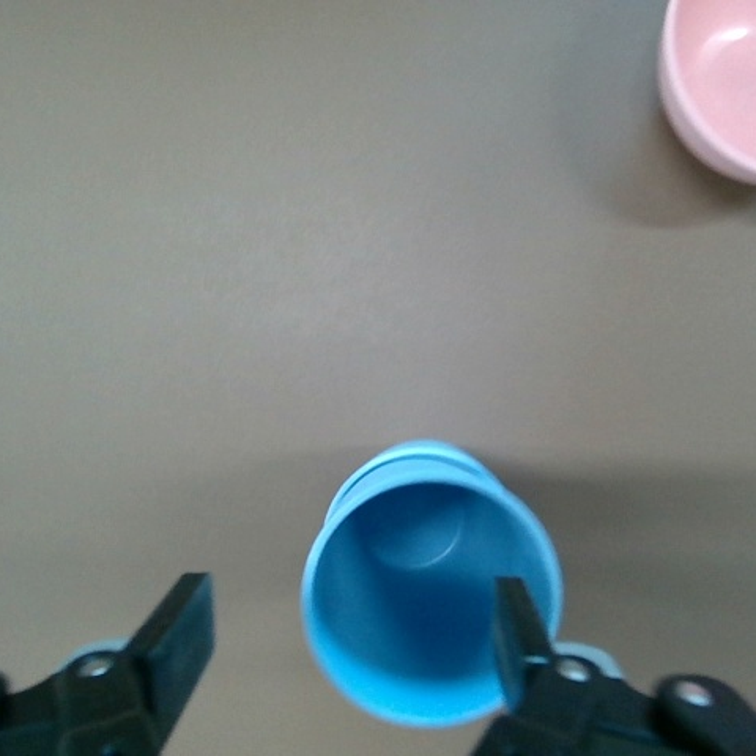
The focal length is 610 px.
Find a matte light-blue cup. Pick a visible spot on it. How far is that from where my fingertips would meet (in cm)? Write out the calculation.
Where the fingertips would meet: at (357, 602), depth ≈ 16.4 cm
Matte light-blue cup: at (422, 528), depth ≈ 32.7 cm
Forward = object depth − fingertip depth = 32.7 − 16.4 = 16.3 cm
Right of the fingertips ≈ 2.4 cm
Down from the fingertips ≈ 1.9 cm
Straight-line distance = √(forward² + right² + down²) = √(16.3² + 2.4² + 1.9²) = 16.6 cm
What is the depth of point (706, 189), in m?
0.332
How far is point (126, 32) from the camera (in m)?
0.349
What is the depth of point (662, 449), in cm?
33.8
